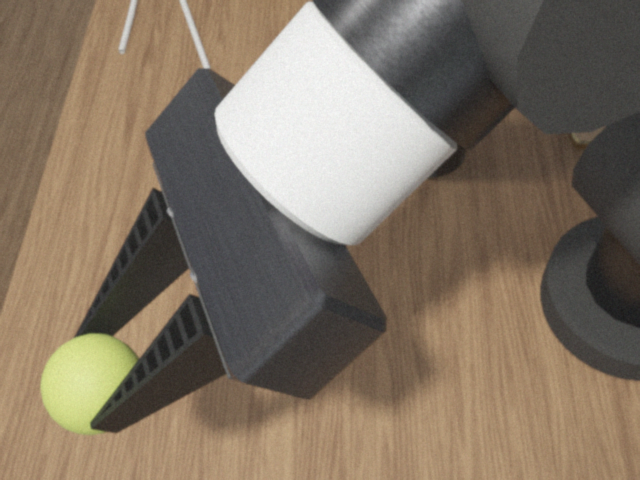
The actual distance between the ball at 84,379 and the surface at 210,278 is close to 8 centimetres.
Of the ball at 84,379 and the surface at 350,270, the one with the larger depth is the ball at 84,379.
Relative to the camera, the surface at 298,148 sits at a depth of 21 centimetres.
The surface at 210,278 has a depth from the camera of 23 centimetres.
